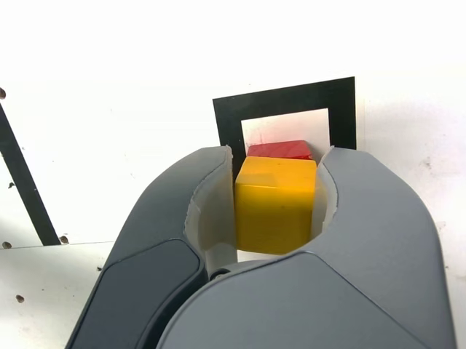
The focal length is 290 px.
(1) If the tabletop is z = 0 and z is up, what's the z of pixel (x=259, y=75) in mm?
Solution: 0
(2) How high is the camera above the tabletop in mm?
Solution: 207
